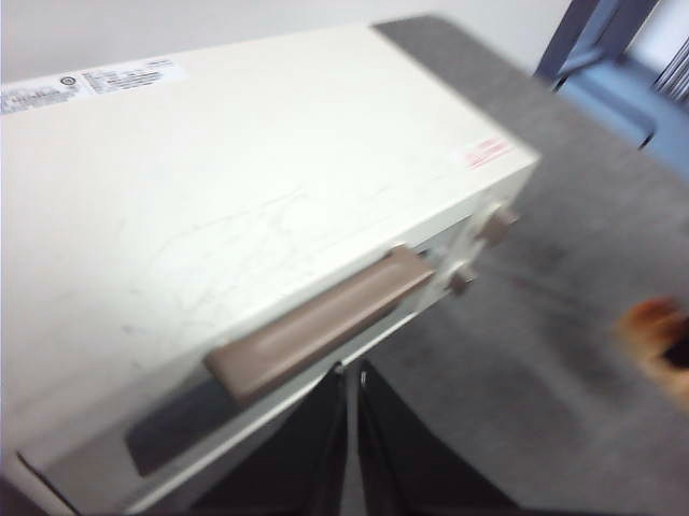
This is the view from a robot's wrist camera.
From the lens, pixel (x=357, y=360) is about 45.5 centimetres away.
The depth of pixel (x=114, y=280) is 22.3 centimetres.
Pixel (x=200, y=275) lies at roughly 23.4 centimetres from the camera.
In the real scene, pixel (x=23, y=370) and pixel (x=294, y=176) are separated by 16.5 centimetres, point to point.
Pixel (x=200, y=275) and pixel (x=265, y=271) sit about 3.1 centimetres from each other.
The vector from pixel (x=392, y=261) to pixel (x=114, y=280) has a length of 14.5 centimetres.
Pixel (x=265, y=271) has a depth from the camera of 24.4 centimetres.
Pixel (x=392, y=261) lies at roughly 28.3 centimetres from the camera.
